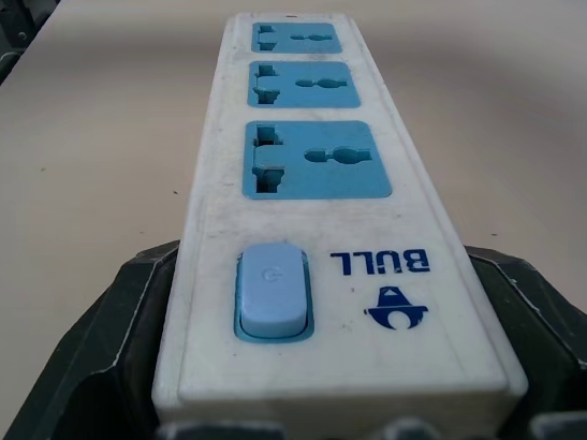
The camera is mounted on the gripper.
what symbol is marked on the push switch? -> A power symbol
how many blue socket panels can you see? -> Three
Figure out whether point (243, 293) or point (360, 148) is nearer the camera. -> point (243, 293)
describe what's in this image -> A white BULL power strip with blue socket panels and a blue switch lies on a beige surface, with dark gripper parts on either side of its near end.
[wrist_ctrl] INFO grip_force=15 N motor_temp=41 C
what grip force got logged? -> The logged grip force was 15 N.
